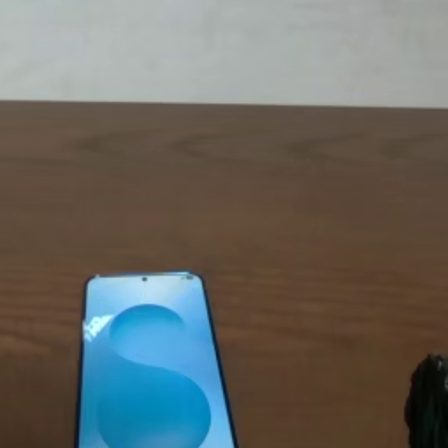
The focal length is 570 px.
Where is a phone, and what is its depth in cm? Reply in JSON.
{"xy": [157, 445], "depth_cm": 25.9}
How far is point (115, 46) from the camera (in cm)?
58.1
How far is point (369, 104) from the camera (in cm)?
64.0
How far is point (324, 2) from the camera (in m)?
0.58
